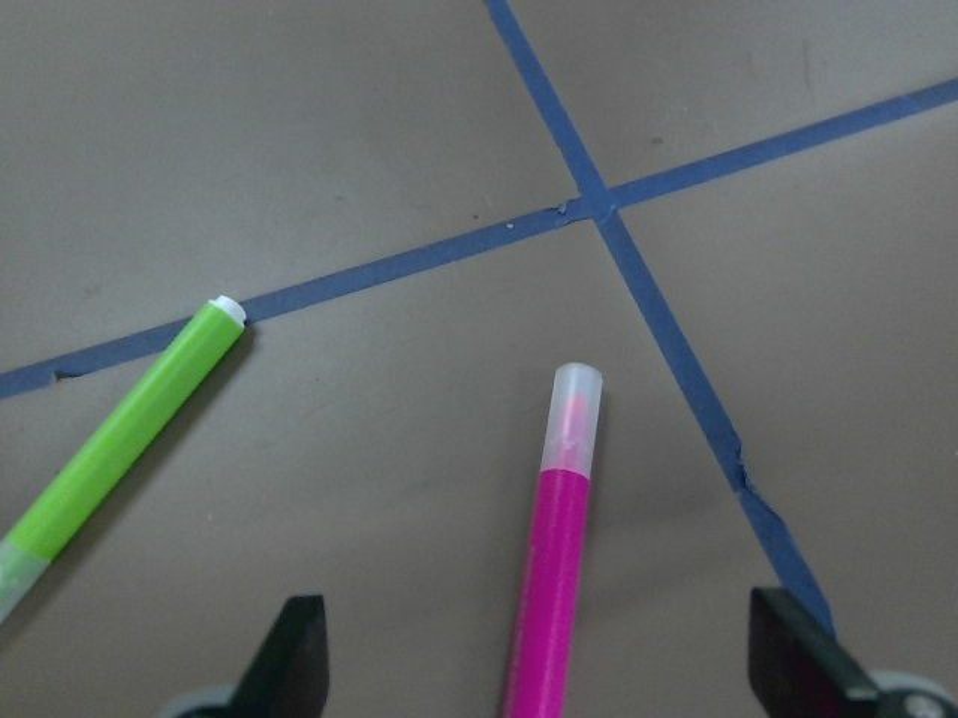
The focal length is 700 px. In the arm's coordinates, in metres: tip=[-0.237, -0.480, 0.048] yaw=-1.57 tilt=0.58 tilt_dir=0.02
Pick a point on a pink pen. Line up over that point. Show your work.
Pink pen: at (550, 587)
Where the gripper would land: (527, 627)
Gap right in the picture: about 0.007 m
Gap up in the picture: about 0.011 m
Picture right, in the arm's axes = (cos(yaw), sin(yaw)) = (cos(-1.57), sin(-1.57)) = (0.001, -1.000)
Picture up, in the arm's axes = (-sin(yaw), cos(yaw)) = (1.000, 0.001)
Move = gap right * picture right + gap up * picture up = 0.007 * (0.001, -1.000) + 0.011 * (1.000, 0.001) = (0.011, -0.007) m
Target = tip + move = (-0.237, -0.480) + (0.011, -0.007) = (-0.226, -0.487) m
Length of the move = sqrt(0.011^2 + (-0.007)^2) = 0.013 m
Lined up to begin with (within 0.02 m)? 0.013 < 0.02, so yes
